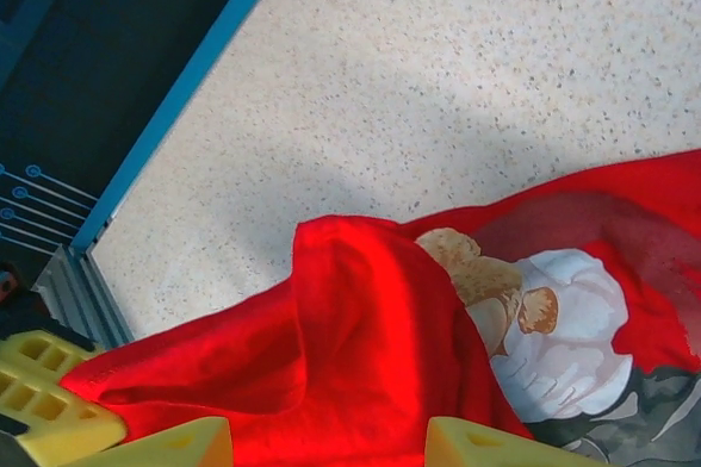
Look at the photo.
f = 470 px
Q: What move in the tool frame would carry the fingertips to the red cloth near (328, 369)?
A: 0.1 centimetres right, 5.4 centimetres down and 8.9 centimetres forward
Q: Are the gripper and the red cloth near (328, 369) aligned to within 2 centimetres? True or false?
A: false
